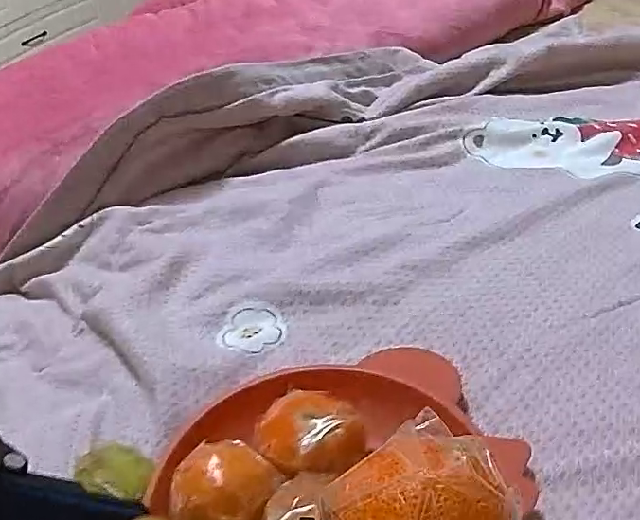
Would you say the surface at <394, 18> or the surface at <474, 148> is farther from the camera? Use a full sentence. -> As for the surface at <394, 18> and the surface at <474, 148>, the farther away is the surface at <394, 18>.
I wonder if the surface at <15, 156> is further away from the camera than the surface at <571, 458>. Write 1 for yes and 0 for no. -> 1
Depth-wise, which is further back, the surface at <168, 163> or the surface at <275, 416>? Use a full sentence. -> Of the pair the surface at <168, 163> and the surface at <275, 416>, the one farther out is the surface at <168, 163>.
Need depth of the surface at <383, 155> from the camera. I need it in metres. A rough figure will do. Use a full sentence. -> From the lens, the surface at <383, 155> is about 0.44 m away.
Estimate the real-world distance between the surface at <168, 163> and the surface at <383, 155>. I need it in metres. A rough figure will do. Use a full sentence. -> Going straight from the surface at <168, 163> to the surface at <383, 155> covers 0.17 m.
